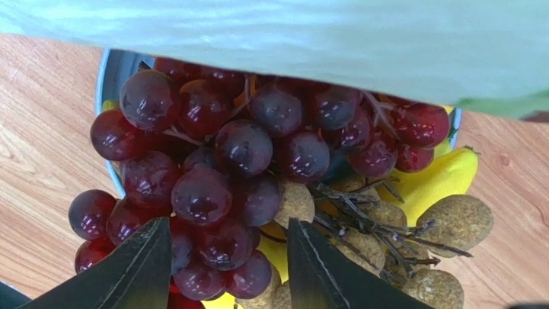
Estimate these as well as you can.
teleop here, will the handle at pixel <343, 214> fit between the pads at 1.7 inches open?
Handle not visible.
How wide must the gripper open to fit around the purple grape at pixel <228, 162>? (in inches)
0.8 inches.
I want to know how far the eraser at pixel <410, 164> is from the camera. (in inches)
Not in this picture.
